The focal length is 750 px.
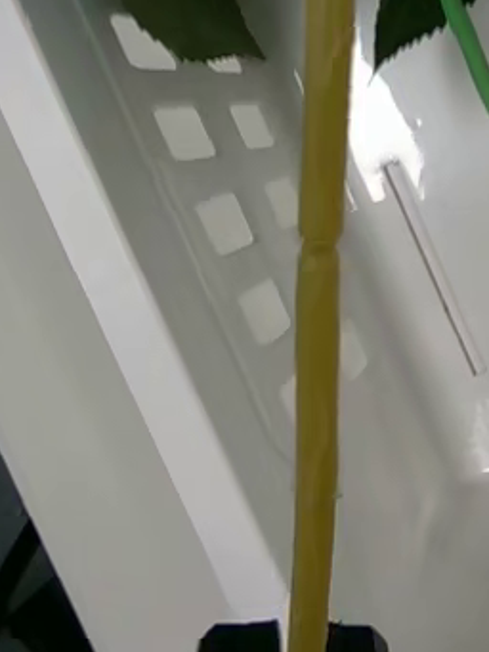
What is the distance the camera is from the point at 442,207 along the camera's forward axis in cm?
23.2

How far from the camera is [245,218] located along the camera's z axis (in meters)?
0.20

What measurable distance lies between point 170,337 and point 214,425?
21 millimetres

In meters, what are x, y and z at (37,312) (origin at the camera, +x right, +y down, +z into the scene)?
(-0.085, -0.006, 0.316)

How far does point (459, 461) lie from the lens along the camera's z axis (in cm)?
24.8

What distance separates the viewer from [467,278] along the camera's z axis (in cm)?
23.5

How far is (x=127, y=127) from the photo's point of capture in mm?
171

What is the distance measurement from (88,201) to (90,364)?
6.38 inches

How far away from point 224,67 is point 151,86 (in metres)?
0.04

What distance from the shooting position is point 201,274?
0.578 ft

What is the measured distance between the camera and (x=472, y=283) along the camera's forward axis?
23.4 centimetres

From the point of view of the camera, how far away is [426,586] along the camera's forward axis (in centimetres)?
20.6

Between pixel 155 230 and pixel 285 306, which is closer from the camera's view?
pixel 155 230

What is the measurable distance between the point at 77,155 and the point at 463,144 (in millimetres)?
124

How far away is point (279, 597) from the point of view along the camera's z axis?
0.17m

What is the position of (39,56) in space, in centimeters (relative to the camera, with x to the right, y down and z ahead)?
(-4.3, -5.7, 15.6)

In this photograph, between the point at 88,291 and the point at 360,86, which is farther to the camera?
the point at 360,86

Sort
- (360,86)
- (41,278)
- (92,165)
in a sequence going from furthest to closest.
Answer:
(41,278) > (360,86) > (92,165)

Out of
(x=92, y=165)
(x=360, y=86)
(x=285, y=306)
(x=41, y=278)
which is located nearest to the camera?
(x=92, y=165)

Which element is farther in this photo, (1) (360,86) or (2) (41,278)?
(2) (41,278)

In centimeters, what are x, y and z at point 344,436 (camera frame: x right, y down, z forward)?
(2.8, 3.0, 20.7)

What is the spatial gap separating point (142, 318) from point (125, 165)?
1.36 inches

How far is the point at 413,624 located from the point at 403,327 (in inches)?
3.62
